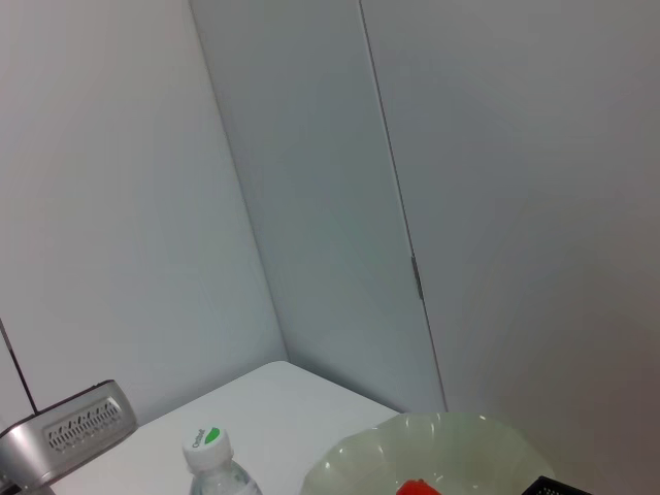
distance camera to point 408,90 (centimeters) = 55.4
distance camera to point 300,425 (centimeters) = 78.2
distance camera to point 472,101 (centimeters) = 49.7
distance camera to point 451,375 (centimeters) = 64.9
distance camera to point 169,225 (centimeters) = 89.4
distance camera to point 248,30 (centimeters) = 76.2
point 500,473 depth (centimeters) = 56.6
direct distance point 451,375–point 300,425 (centimeters) = 22.8
